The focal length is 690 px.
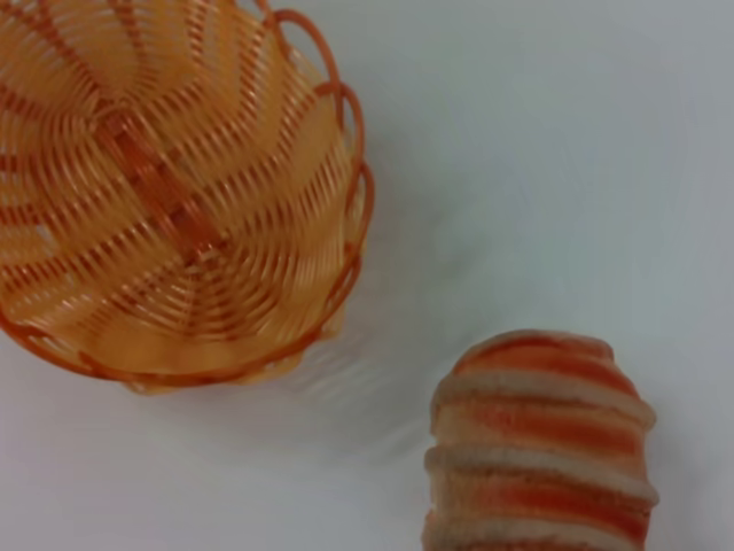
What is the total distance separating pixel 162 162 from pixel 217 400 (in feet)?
0.29

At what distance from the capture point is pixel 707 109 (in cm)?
27.8

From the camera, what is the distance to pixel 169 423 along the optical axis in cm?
23.0

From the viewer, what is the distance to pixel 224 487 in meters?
0.22

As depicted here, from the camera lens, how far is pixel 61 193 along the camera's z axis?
9.68 inches

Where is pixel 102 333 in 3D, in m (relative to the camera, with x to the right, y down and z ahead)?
(-0.082, 0.017, 0.212)

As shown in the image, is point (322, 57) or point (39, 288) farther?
point (322, 57)

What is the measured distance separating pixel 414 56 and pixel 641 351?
14.9 cm

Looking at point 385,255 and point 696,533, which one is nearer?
point 696,533

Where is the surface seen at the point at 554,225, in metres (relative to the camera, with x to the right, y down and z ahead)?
(0.067, -0.019, 0.258)

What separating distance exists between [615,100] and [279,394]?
17.6 centimetres

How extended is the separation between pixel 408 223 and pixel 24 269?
0.13m

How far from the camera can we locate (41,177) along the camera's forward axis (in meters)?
0.25

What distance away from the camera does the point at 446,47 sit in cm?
29.3

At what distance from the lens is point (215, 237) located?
0.24m

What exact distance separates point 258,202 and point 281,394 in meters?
0.07

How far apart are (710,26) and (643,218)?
0.331ft

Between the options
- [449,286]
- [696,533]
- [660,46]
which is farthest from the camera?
[660,46]

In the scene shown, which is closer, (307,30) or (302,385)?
(302,385)

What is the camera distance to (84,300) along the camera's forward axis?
223 millimetres

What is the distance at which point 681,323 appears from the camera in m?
0.24

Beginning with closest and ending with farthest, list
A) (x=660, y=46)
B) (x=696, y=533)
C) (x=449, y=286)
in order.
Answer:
1. (x=696, y=533)
2. (x=449, y=286)
3. (x=660, y=46)

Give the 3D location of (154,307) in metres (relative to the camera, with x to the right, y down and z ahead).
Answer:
(-0.072, 0.010, 0.229)
